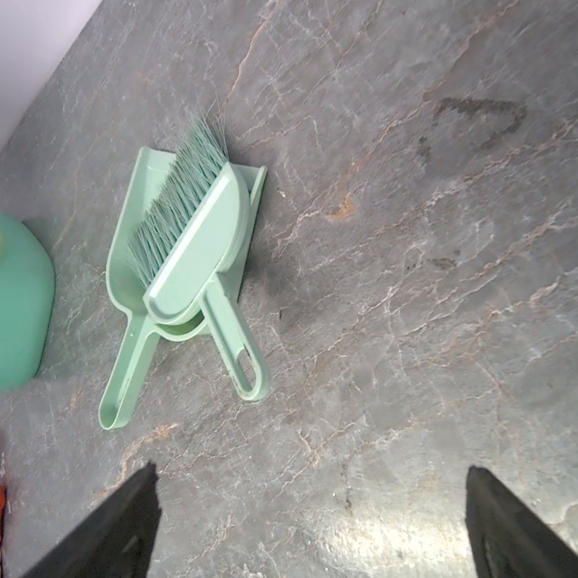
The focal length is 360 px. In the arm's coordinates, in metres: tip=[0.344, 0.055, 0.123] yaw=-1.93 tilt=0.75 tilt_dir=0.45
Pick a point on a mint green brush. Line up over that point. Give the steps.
Mint green brush: pixel (179, 253)
Spot straight below the gripper: (426, 391)
Gap right in the picture ≈ -0.170 m
Gap up in the picture ≈ 0.076 m
Picture right, in the arm's axes = (cos(yaw), sin(yaw)) = (cos(-1.93), sin(-1.93)) = (-0.352, -0.936)
Picture up, in the arm's axes = (-sin(yaw), cos(yaw)) = (0.936, -0.352)
Move = gap right × picture right + gap up × picture up = -0.170 × (-0.352, -0.936) + 0.076 × (0.936, -0.352) = (0.131, 0.132) m
New position = tip + move = (0.344, 0.055) + (0.131, 0.132) = (0.475, 0.187) m
Distance to move = √(0.131² + 0.132²) = 0.186 m
Lined up before moving (within 0.02 m)? 0.186 ≥ 0.02, so no
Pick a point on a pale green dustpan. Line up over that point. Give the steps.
Pale green dustpan: pixel (144, 332)
Spot straight below the gripper: (426, 391)
Gap right in the picture ≈ -0.210 m
Gap up in the picture ≈ 0.021 m
Picture right, in the arm's axes = (cos(yaw), sin(yaw)) = (cos(-1.93), sin(-1.93)) = (-0.352, -0.936)
Picture up, in the arm's axes = (-sin(yaw), cos(yaw)) = (0.936, -0.352)
Move = gap right × picture right + gap up × picture up = -0.210 × (-0.352, -0.936) + 0.021 × (0.936, -0.352) = (0.094, 0.189) m
New position = tip + move = (0.344, 0.055) + (0.094, 0.189) = (0.438, 0.244) m
Distance to move = √(0.094² + 0.189²) = 0.211 m
Lined up before moving (within 0.02 m)? 0.211 ≥ 0.02, so no
